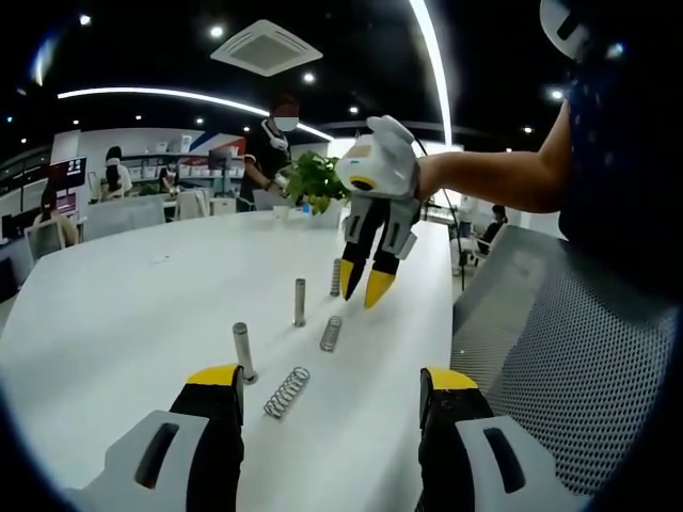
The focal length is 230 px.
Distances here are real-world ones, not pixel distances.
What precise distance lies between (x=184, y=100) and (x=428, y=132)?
16.435 feet

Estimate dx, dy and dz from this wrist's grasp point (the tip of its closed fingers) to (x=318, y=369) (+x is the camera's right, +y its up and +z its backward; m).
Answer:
(-0.022, -0.041, -0.081)

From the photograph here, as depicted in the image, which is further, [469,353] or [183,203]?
[183,203]

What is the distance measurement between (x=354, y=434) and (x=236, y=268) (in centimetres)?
37.8

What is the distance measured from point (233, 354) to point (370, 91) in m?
4.103

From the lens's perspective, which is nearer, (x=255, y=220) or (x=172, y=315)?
(x=172, y=315)

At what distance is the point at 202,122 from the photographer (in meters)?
3.331

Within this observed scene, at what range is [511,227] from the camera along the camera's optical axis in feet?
0.889

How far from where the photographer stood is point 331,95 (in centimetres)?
320.4

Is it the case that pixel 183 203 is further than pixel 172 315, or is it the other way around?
pixel 183 203

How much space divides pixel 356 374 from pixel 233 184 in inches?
191.80

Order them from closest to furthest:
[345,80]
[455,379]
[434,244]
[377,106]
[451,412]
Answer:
[451,412] → [455,379] → [434,244] → [345,80] → [377,106]

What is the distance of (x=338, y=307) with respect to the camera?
1.041 feet

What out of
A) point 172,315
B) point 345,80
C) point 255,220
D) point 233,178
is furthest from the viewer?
point 233,178

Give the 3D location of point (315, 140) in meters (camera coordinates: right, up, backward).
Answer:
(-0.590, 3.150, -5.108)

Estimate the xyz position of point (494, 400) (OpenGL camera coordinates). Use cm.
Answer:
(15.0, -13.1, -14.8)

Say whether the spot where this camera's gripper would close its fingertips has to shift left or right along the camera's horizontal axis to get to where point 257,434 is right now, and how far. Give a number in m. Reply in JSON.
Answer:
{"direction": "left", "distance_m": 0.061}

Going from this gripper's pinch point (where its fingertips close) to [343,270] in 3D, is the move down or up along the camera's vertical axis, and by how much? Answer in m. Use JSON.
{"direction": "up", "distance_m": 0.051}

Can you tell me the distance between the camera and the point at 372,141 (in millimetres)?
189

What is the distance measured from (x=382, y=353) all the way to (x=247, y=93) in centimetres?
450.4

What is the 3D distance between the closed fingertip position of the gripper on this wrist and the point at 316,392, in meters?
0.078

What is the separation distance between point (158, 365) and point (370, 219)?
282 millimetres

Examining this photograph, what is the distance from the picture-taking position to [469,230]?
11.168ft

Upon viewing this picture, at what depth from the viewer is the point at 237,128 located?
3982 millimetres

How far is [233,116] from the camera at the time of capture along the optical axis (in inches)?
148.06

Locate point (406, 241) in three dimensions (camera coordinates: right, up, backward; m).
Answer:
(0.071, 0.024, -0.229)

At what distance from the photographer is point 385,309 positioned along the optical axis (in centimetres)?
32.2
